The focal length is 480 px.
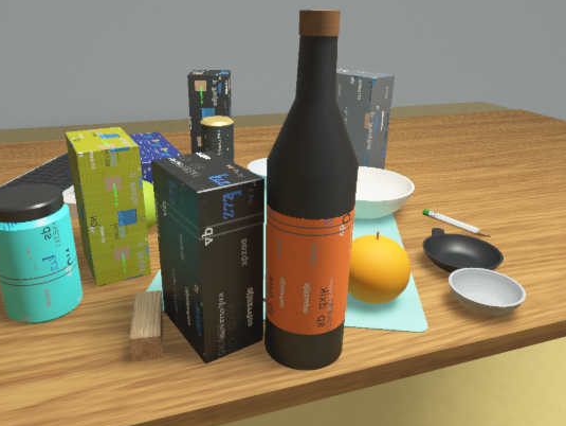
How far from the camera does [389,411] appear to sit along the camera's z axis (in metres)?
1.475

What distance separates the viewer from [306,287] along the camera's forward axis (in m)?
0.400

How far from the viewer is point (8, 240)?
443mm

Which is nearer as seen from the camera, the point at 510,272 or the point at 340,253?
the point at 340,253

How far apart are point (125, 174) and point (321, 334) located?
0.899 feet

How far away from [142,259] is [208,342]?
0.183 m

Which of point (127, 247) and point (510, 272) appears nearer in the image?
point (127, 247)

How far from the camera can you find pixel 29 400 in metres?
0.396

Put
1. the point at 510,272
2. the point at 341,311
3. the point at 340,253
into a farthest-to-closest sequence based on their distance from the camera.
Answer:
the point at 510,272, the point at 341,311, the point at 340,253

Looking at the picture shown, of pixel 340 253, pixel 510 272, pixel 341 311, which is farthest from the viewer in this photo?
pixel 510 272

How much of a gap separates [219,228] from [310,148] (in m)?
0.101

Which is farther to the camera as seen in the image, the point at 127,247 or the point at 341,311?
the point at 127,247

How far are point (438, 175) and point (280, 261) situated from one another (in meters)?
0.644

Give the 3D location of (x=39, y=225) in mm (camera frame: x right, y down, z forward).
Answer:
(-231, 12, 449)

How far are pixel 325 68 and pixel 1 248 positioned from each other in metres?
0.344

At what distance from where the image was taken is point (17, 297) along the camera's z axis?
469mm

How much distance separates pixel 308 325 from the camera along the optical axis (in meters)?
0.416

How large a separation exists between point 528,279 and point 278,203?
38.4cm

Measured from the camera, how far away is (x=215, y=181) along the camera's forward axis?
1.288 feet

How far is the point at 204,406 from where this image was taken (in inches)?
15.66

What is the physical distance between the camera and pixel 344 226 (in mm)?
389

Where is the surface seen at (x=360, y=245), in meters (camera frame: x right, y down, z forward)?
(0.083, 0.035, 0.516)

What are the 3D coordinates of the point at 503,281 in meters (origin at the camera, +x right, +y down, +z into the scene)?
(0.250, 0.078, 0.551)
